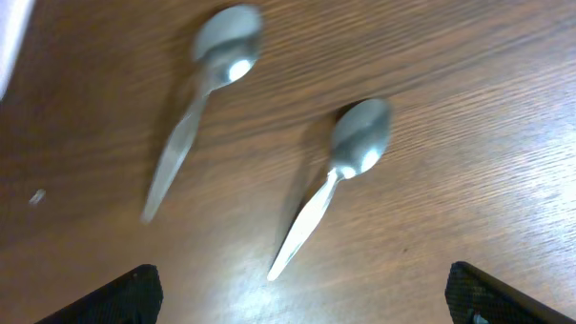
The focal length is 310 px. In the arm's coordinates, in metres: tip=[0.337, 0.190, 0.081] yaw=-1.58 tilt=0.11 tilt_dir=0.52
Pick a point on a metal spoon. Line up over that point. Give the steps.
Metal spoon: pixel (360, 134)
Going straight down, the gripper lands at: (313, 173)
Error right in the image: about 0.025 m
Error up in the image: about 0.025 m
Image right, in the arm's axes = (cos(yaw), sin(yaw)) = (cos(-1.58), sin(-1.58)) = (-0.009, -1.000)
Image up, in the arm's axes = (-sin(yaw), cos(yaw)) = (1.000, -0.009)
Move = error right * image right + error up * image up = 0.025 * (-0.009, -1.000) + 0.025 * (1.000, -0.009) = (0.025, -0.025) m
Goal = tip + move = (0.337, 0.190) + (0.025, -0.025) = (0.362, 0.165) m
Distance to move = sqrt(0.025^2 + (-0.025)^2) = 0.035 m
Already lined up (within 0.02 m)? 0.035 >= 0.02, so no
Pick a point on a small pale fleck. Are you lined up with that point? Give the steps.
Small pale fleck: pixel (39, 194)
Going straight down, the gripper lands at: (313, 173)
Error right in the image: about -0.169 m
Error up in the image: about -0.019 m
Image right, in the arm's axes = (cos(yaw), sin(yaw)) = (cos(-1.58), sin(-1.58)) = (-0.009, -1.000)
Image up, in the arm's axes = (-sin(yaw), cos(yaw)) = (1.000, -0.009)
Move = error right * image right + error up * image up = -0.169 * (-0.009, -1.000) + (-0.019) * (1.000, -0.009) = (-0.017, 0.169) m
Goal = tip + move = (0.337, 0.190) + (-0.017, 0.169) = (0.320, 0.359) m
Distance to move = sqrt((-0.017)^2 + 0.169^2) = 0.170 m
Lined up (within 0.02 m)? 0.170 >= 0.02, so no
